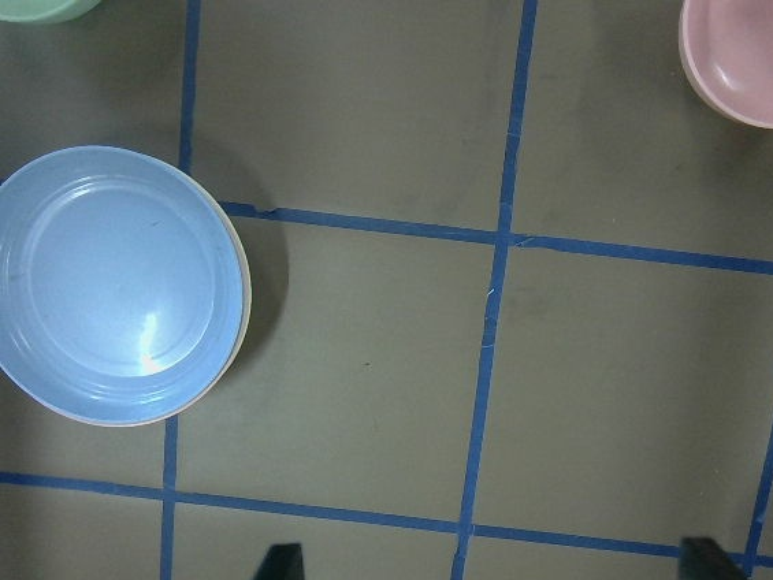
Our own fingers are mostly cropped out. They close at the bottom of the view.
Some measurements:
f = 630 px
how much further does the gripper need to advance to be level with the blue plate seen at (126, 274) It's 33.8 centimeters.
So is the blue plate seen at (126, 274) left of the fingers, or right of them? Left, as far as I can tell.
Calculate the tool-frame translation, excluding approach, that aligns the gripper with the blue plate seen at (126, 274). You'd move 25.6 centimeters to the left and 6.9 centimeters up.
